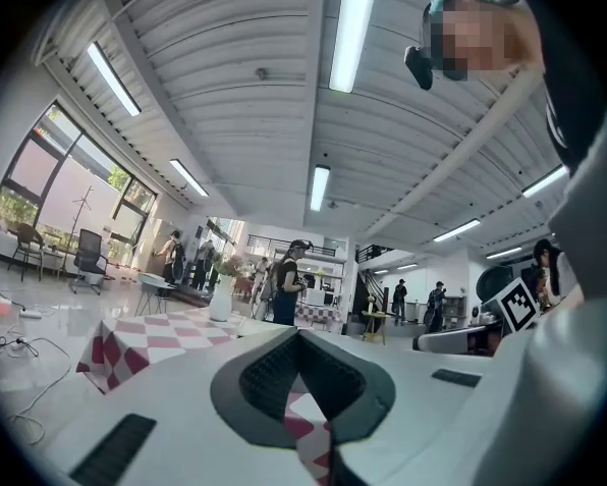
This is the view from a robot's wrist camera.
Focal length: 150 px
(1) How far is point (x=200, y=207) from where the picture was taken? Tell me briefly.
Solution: In camera coordinates, point (x=200, y=207) has a depth of 433.0 centimeters.
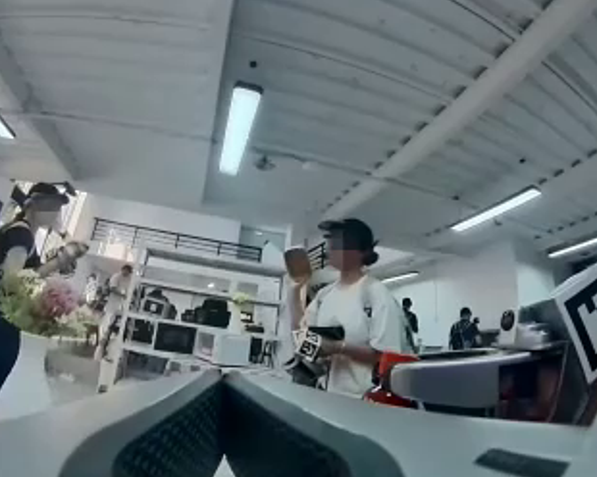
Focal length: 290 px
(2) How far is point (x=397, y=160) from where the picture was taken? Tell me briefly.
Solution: In camera coordinates, point (x=397, y=160) has a depth of 301.8 centimeters.
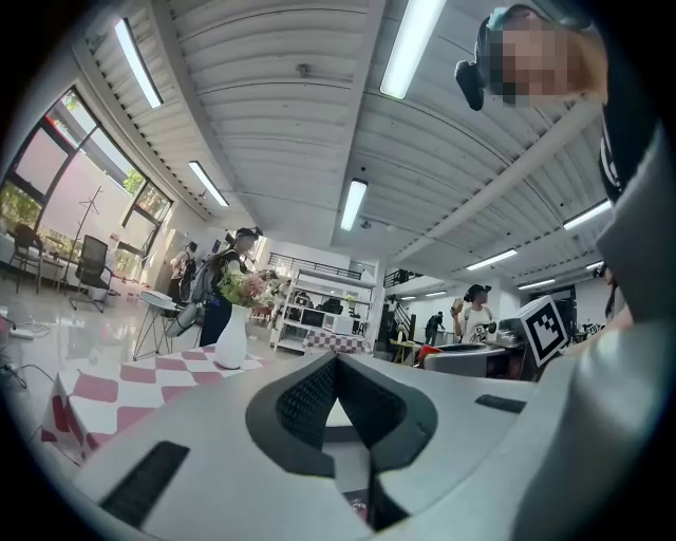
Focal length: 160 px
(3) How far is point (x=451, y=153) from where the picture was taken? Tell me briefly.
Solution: In camera coordinates, point (x=451, y=153) has a depth of 140.6 centimeters.
